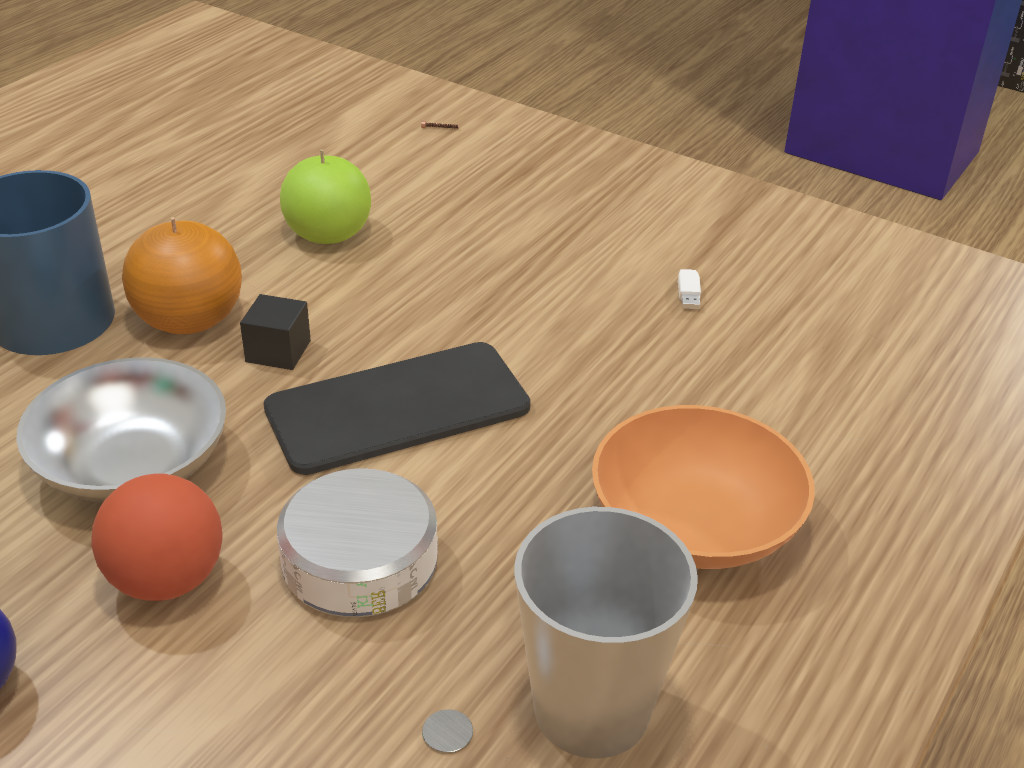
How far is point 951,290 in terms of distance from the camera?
92.3cm

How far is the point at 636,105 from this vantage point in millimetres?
2815

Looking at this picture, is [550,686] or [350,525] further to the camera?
[350,525]

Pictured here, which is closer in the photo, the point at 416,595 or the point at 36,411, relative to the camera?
the point at 416,595

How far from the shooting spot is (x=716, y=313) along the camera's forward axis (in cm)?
89.4

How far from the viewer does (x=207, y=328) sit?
852 millimetres

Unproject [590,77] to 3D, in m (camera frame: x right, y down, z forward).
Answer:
(0.179, -0.701, 2.919)

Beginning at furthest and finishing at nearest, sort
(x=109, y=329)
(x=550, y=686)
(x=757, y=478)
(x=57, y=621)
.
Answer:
(x=109, y=329), (x=757, y=478), (x=57, y=621), (x=550, y=686)

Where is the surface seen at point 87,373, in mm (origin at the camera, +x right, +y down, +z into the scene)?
(-258, -6, 775)

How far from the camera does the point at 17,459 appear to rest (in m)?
0.762

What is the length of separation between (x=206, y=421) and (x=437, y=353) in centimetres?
15.8

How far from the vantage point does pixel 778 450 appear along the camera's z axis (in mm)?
739

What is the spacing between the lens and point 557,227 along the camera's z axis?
97.7cm

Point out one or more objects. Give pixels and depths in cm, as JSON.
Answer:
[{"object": "can", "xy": [357, 542], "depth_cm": 66.7}, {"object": "cup", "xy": [602, 597], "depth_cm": 62.5}]

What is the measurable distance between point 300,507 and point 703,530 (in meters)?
0.226

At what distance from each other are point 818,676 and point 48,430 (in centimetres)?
45.9

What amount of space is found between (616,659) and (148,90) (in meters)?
0.797

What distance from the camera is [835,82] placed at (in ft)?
8.243
